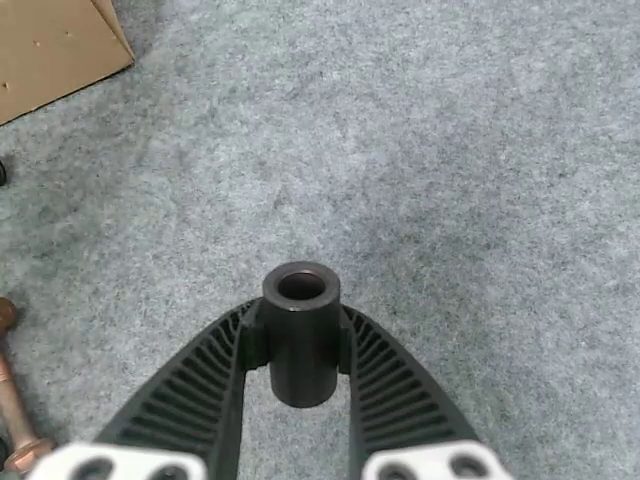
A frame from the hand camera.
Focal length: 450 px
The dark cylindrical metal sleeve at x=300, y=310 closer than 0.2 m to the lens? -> Yes.
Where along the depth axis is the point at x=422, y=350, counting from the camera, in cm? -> 21.0 cm.
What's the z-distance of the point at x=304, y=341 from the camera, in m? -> 0.113 m.
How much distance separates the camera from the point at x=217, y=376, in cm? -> 9.8 cm.
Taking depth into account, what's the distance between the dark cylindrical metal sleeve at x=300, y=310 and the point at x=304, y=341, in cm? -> 1.0 cm.
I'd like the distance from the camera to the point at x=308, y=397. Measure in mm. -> 124 mm.
